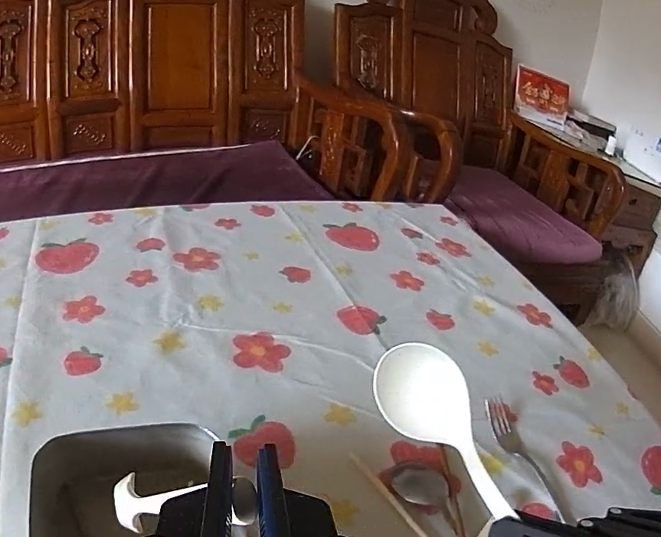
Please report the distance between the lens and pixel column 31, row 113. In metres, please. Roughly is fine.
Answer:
Estimated at 1.01 metres.
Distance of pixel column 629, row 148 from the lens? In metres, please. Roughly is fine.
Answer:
Pixel column 629, row 148 sits about 1.66 metres away.
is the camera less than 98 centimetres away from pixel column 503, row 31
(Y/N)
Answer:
N.
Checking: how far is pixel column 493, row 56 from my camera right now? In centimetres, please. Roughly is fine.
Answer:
Close to 152 centimetres.
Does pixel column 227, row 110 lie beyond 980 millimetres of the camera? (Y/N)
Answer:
Y.
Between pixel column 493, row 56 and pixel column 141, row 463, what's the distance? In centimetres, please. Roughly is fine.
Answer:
~171 centimetres
